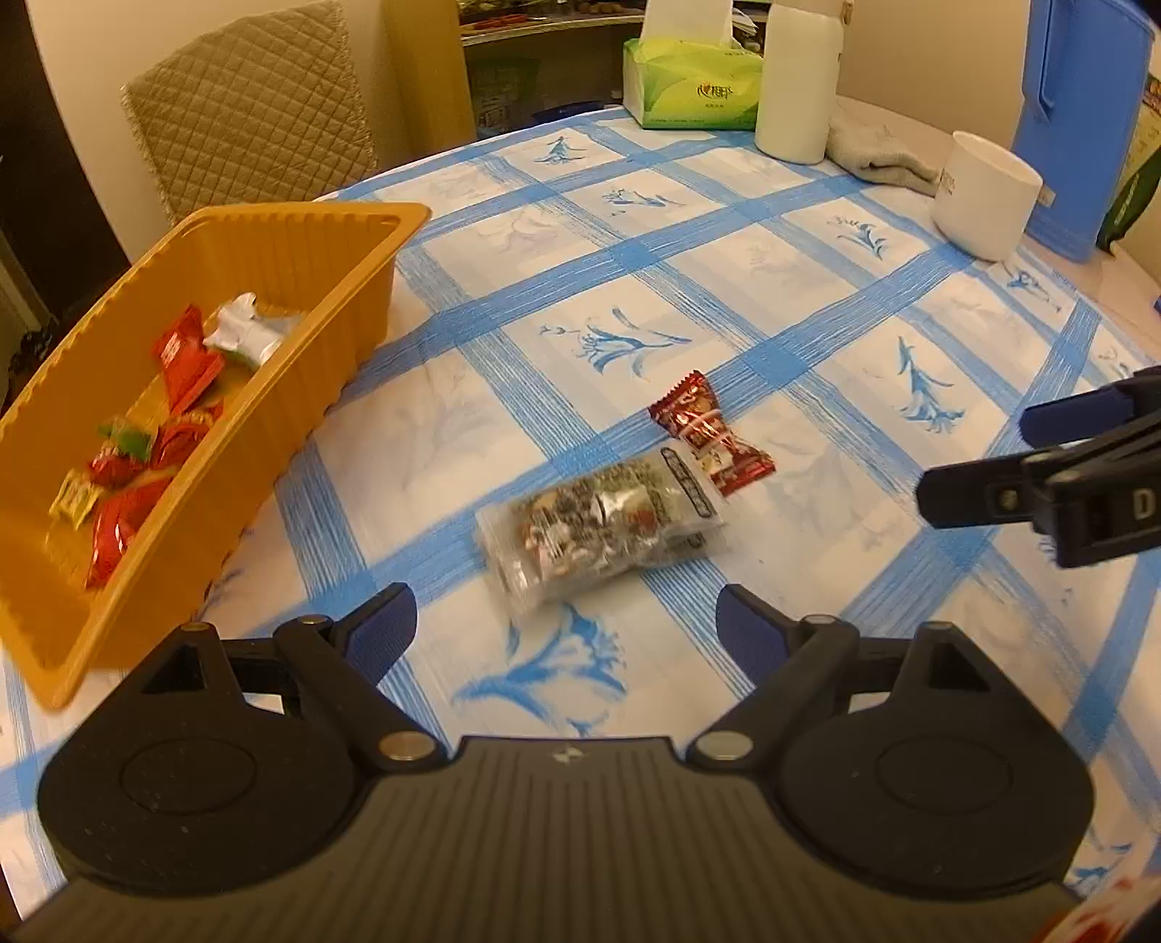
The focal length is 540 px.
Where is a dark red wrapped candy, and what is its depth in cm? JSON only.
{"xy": [712, 432], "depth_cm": 21.1}
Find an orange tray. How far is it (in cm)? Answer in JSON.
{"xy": [255, 436], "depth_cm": 19.0}
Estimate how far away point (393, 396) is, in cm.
25.3
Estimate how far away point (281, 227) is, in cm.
26.7
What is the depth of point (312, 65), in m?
0.705
